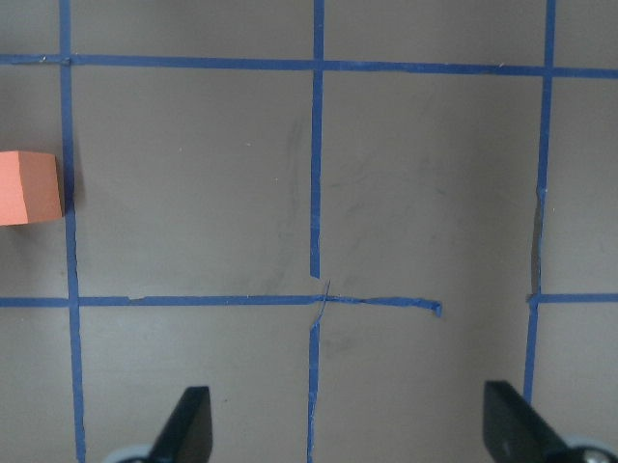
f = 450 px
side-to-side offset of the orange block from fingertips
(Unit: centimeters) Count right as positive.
-26.1
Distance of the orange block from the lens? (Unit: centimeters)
39.2
